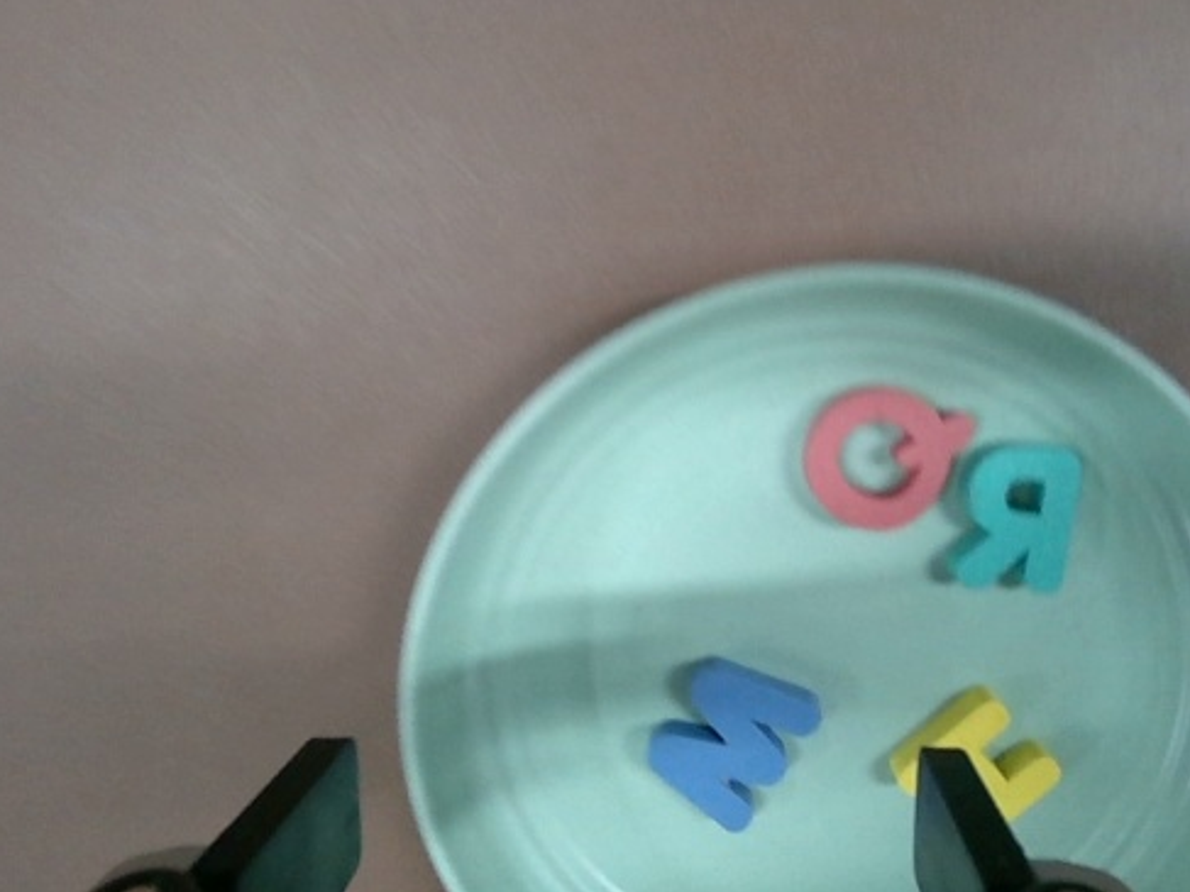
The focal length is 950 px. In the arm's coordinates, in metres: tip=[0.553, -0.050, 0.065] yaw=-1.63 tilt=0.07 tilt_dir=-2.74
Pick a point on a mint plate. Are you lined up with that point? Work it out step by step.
Mint plate: pixel (619, 548)
Where the gripper would land: (648, 654)
Error right in the picture ≈ -0.006 m
Error up in the picture ≈ 0.027 m
Picture right, in the arm's axes = (cos(yaw), sin(yaw)) = (cos(-1.63), sin(-1.63)) = (-0.059, -0.998)
Picture up, in the arm's axes = (-sin(yaw), cos(yaw)) = (0.998, -0.059)
Move = error right × picture right + error up × picture up = -0.006 × (-0.059, -0.998) + 0.027 × (0.998, -0.059) = (0.027, 0.004) m
New position = tip + move = (0.553, -0.050) + (0.027, 0.004) = (0.580, -0.046) m
Length of the move = √(0.027² + 0.004²) = 0.027 m
Lined up (within 0.02 m)? 0.027 ≥ 0.02, so no
